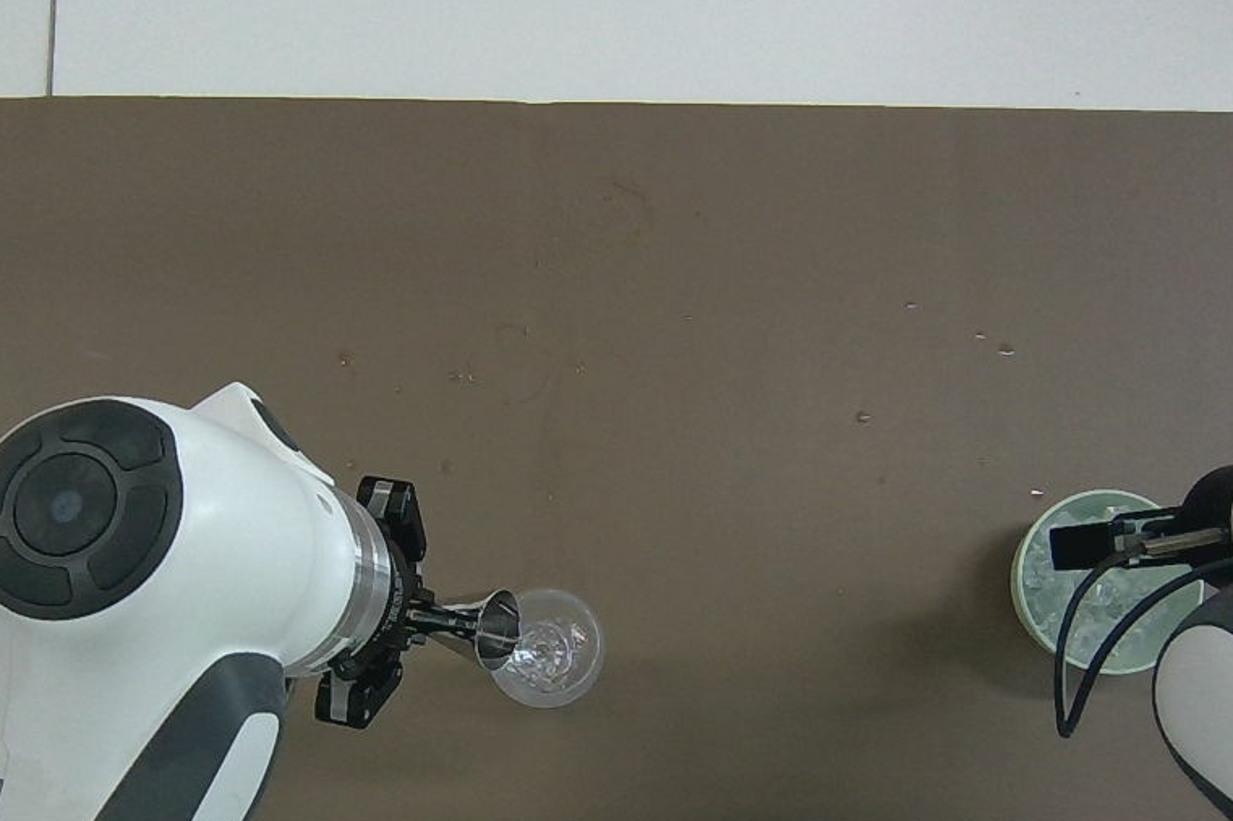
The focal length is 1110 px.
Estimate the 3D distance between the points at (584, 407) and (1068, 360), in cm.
38.5
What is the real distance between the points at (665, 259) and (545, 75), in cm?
18.4
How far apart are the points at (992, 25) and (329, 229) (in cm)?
56.8
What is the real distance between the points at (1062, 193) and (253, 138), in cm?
65.0
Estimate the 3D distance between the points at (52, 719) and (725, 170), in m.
0.733
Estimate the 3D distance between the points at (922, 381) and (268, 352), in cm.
51.8
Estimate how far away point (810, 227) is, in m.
0.886
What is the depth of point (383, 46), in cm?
90.9
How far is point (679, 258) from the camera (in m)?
0.886
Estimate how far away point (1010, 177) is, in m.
0.889
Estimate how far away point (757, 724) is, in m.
0.843
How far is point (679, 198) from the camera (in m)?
0.889
